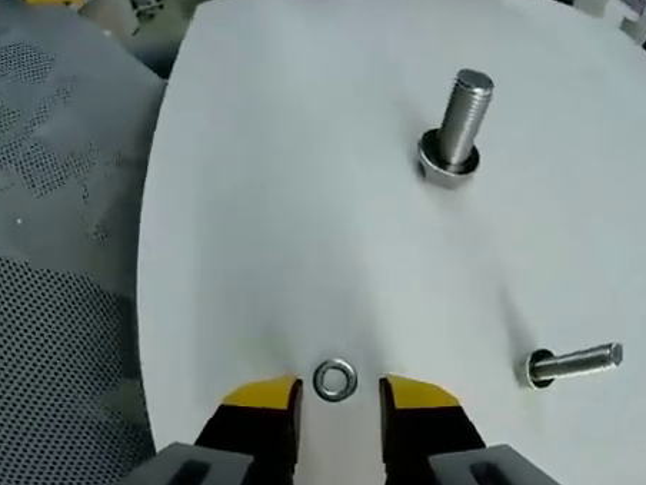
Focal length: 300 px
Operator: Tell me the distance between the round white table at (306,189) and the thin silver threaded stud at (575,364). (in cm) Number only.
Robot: 15.7
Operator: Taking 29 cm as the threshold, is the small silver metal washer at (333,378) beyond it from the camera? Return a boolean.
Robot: false
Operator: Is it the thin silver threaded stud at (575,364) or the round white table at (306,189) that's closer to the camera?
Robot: thin silver threaded stud
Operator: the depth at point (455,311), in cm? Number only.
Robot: 13.3
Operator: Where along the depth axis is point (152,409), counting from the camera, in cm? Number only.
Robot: 12.1
